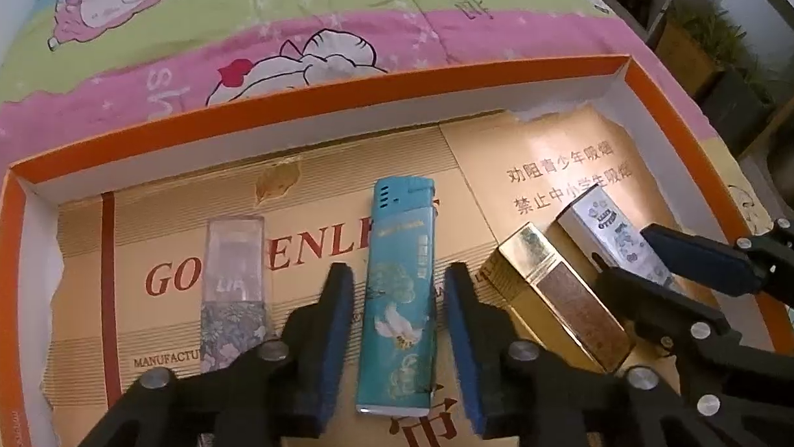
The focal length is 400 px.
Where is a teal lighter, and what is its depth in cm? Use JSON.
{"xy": [399, 303], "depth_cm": 11.5}
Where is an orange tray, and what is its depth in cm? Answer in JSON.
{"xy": [341, 96], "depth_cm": 14.4}
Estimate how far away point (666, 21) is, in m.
0.98
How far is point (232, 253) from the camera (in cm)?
11.0
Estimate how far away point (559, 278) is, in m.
0.12
